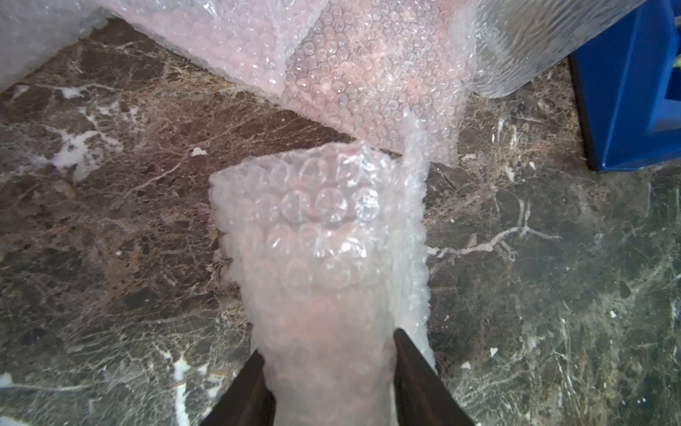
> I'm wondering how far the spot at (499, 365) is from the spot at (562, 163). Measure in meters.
0.19
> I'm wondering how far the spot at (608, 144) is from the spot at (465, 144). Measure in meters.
0.15
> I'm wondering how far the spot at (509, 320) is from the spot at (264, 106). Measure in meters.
0.25
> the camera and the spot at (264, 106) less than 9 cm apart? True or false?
false
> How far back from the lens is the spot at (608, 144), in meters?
0.23
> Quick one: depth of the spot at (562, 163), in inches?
9
